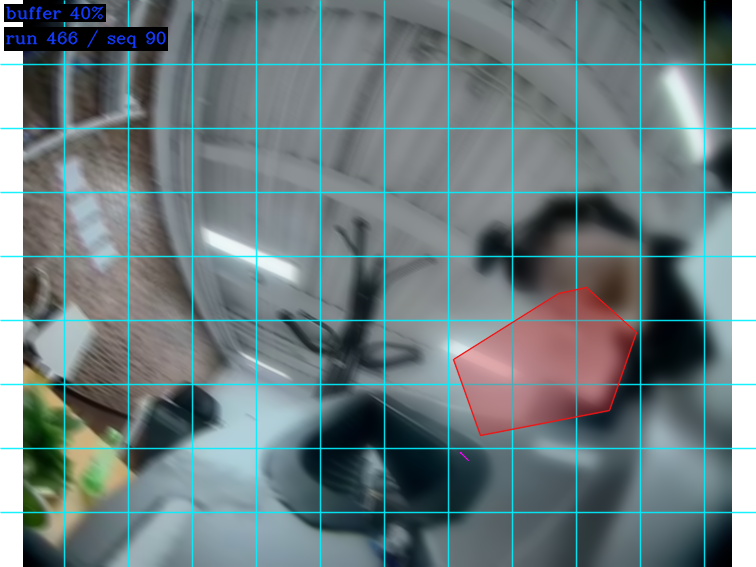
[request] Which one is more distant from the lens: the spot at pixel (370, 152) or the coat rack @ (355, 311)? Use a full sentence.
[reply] Depth comparison of the spot at pixel (370, 152) and the coat rack @ (355, 311): the farther is the spot at pixel (370, 152).
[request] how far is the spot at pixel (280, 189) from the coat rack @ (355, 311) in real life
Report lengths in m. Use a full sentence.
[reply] From the coat rack @ (355, 311) to the spot at pixel (280, 189) it is 2.03 m.
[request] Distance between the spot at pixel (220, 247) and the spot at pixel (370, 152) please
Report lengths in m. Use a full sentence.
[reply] Measured in 3D, the distance from the spot at pixel (220, 247) to the spot at pixel (370, 152) is 1.76 m.
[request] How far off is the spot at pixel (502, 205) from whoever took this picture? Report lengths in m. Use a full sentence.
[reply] Relative to the camera, the spot at pixel (502, 205) sits at a depth of 1.47 m.
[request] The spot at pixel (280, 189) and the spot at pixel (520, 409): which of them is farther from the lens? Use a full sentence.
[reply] Of the pair the spot at pixel (280, 189) and the spot at pixel (520, 409), the one farther out is the spot at pixel (520, 409).
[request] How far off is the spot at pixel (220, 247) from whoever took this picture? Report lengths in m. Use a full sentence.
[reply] In camera coordinates, the spot at pixel (220, 247) has a depth of 1.59 m.
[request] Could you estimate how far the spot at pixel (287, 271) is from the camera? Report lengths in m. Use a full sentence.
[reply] In this image, the depth of the spot at pixel (287, 271) is roughly 1.60 m.
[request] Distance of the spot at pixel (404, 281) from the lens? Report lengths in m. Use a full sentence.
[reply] The distance between the lens and the spot at pixel (404, 281) is 2.18 m.
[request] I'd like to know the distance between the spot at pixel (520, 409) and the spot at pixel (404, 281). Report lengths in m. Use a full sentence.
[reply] The 3D distance between the spot at pixel (520, 409) and the spot at pixel (404, 281) comes to 2.80 m.
